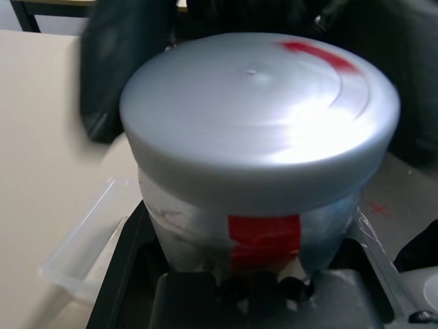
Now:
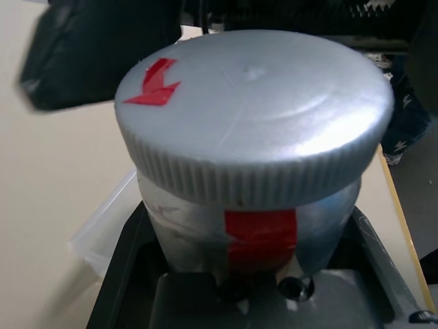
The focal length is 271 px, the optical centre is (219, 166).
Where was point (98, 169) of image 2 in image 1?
[70, 189]
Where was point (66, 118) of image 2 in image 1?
[37, 137]
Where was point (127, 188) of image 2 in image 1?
[100, 206]
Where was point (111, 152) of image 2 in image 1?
[84, 170]
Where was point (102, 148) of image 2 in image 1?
[75, 166]
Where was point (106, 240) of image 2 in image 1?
[79, 262]
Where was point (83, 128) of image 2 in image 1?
[54, 147]
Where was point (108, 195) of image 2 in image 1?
[81, 214]
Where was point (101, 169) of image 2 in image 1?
[74, 189]
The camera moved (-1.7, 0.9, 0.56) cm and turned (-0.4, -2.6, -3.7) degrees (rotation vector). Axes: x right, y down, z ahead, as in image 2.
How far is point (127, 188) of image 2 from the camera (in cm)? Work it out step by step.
In image 1: (100, 206)
Lens distortion: small
Corrected for the turn = (100, 206) rotated by (0.4, 2.6, 3.7) degrees = (112, 196)
Parallax in x = 112 - 127 = -15 px
Pixels from centre = 112 - 219 = -107 px
Depth = (focal length * move right - pixels from centre * move ahead) / parallax = (271 * (-1.7) - (-107) * 0.56) / (-15) = (-460.7 - (-59.92)) / (-15) = -400.78 / (-15) = 26.7 cm
